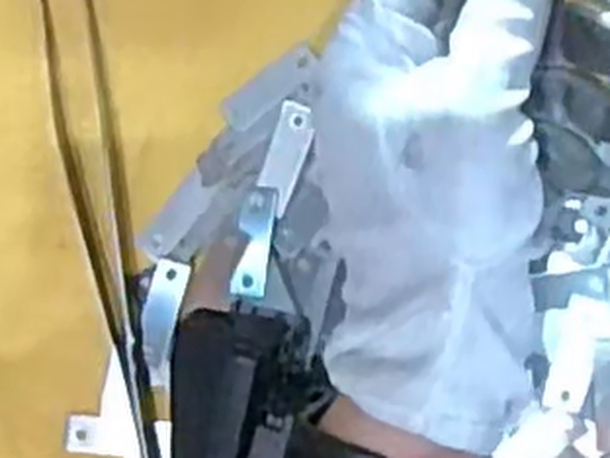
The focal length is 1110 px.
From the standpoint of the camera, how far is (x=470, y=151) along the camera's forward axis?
0.863 feet

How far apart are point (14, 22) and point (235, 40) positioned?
2.88 inches

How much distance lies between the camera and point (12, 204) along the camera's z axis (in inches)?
14.73

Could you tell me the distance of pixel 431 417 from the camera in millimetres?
270

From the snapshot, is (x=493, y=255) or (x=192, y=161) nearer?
(x=493, y=255)

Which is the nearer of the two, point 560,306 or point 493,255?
point 493,255

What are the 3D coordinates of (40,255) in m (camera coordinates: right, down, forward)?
(-0.087, 0.009, 0.374)

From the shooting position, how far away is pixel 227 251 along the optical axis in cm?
36.3

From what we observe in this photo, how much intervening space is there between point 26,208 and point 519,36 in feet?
0.59

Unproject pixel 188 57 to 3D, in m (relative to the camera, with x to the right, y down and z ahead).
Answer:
(-0.038, -0.056, 0.372)

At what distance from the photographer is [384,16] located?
0.960 feet

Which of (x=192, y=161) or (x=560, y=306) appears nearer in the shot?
(x=560, y=306)

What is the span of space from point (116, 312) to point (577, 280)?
147 mm

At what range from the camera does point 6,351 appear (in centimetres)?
37.1

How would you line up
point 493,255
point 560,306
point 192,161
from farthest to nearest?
point 192,161 > point 560,306 > point 493,255

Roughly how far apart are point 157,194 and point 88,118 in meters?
0.03

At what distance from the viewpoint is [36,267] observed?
37.3 centimetres

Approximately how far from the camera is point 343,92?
0.29 meters

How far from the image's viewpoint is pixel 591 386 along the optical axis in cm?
33.3

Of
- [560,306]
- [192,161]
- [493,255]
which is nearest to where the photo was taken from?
[493,255]

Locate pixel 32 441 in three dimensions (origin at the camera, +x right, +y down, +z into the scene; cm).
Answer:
(-8.8, 6.9, 36.6)

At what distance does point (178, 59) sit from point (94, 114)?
0.03m

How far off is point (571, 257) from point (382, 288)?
8.8 centimetres
